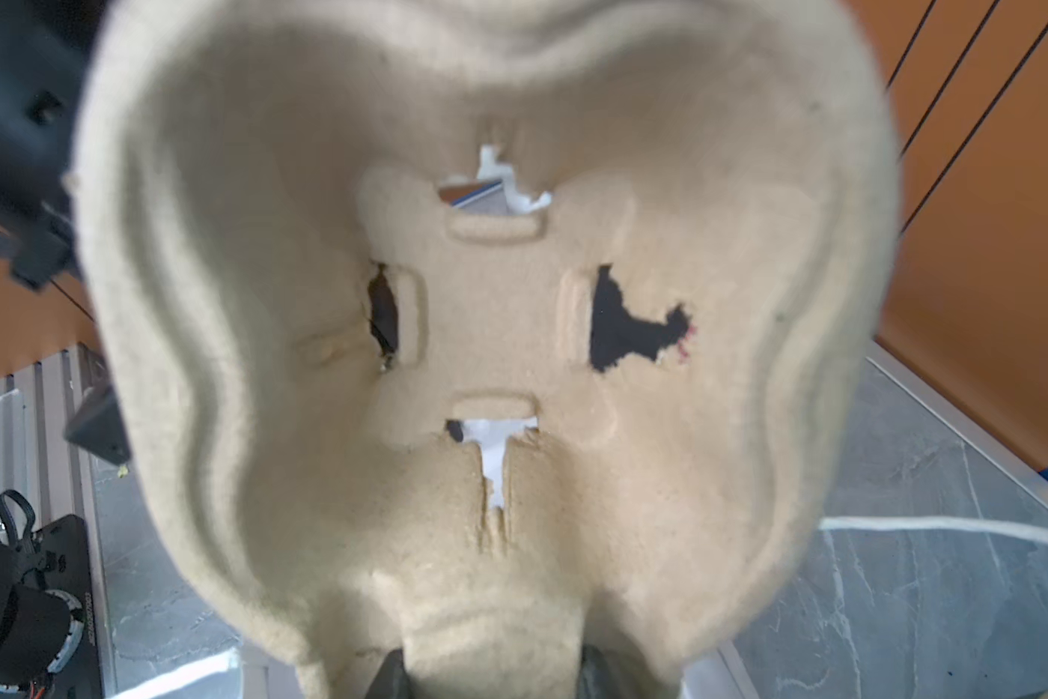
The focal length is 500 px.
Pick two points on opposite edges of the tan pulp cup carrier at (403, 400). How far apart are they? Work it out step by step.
True size ≈ 10.3 cm
Opposite edges: (119, 400), (851, 400)
Apparent size = 851 − 119 = 732 px
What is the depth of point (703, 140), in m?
0.070
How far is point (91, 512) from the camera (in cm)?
47.3
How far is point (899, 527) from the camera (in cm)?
40.6
